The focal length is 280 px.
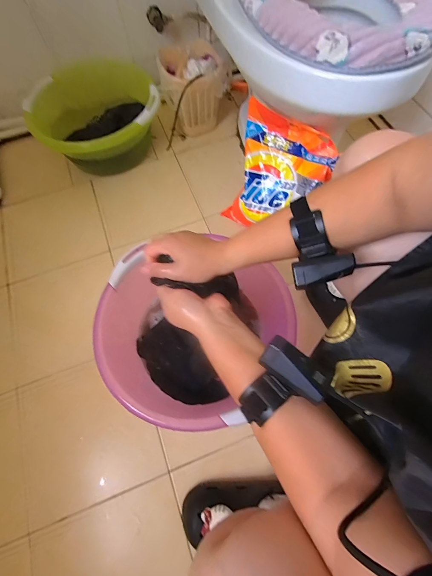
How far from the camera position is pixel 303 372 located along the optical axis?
0.26m

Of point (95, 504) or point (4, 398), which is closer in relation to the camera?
point (95, 504)

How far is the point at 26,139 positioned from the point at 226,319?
1175 mm

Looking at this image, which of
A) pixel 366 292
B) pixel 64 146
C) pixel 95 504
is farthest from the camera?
pixel 64 146

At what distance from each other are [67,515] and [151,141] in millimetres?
1096

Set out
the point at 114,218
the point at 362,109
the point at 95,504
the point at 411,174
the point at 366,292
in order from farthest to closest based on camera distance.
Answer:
the point at 114,218
the point at 95,504
the point at 362,109
the point at 366,292
the point at 411,174

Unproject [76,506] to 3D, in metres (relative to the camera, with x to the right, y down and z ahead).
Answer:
(-0.288, 0.450, 0.570)

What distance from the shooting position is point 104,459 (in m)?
0.60

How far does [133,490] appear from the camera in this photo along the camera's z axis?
0.58 m

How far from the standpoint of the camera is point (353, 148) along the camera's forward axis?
37.2 cm

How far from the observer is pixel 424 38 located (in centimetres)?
44.3

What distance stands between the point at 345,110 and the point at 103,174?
2.569 feet

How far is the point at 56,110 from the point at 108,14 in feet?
1.15

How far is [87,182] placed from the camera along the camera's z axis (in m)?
0.95

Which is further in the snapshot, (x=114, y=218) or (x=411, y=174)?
(x=114, y=218)

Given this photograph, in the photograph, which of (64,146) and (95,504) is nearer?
(95,504)

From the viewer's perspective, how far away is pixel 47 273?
81.0 cm

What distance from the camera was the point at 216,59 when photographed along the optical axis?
87.4cm

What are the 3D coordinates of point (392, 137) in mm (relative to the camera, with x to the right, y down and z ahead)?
(219, -187, 343)

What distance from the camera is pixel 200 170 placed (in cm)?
98.3

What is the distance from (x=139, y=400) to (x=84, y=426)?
242 millimetres

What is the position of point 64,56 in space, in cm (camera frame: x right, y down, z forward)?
(-52.1, -79.9, 95.4)

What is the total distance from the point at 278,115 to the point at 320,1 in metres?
0.32
